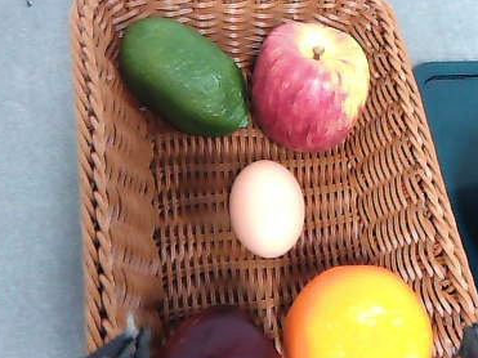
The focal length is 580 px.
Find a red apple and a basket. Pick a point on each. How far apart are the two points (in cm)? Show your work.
Red apple: pixel (309, 88), depth ≈ 32.5 cm
Basket: pixel (166, 258), depth ≈ 33.9 cm
Gap across the image ≈ 12.7 cm
Depth gap = 33.9 - 32.5 = 1.4 cm
Total distance = sqrt(gap across the image^2 + depth gap^2) = sqrt(12.7^2 + 1.4^2) = 12.8 cm
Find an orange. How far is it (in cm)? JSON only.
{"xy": [358, 339], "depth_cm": 28.4}
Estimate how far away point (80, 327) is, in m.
0.325
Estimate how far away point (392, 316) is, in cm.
29.1
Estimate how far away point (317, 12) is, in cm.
38.7
